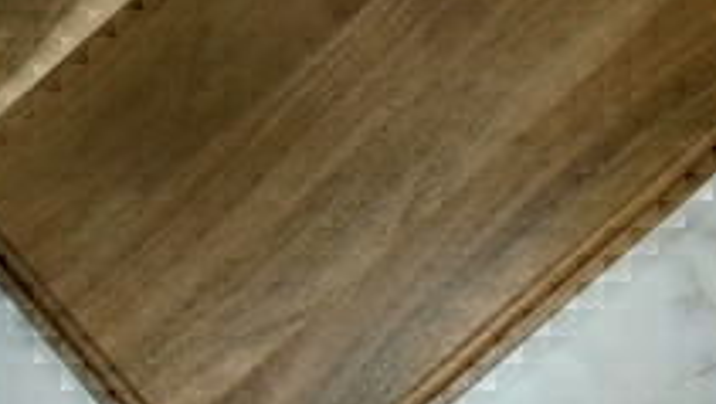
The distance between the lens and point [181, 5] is 46 centimetres.
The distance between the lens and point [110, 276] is 44 centimetres.
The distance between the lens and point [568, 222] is 45 centimetres.
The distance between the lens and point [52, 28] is 46 centimetres.
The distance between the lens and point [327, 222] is 45 centimetres.
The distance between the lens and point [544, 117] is 45 centimetres.
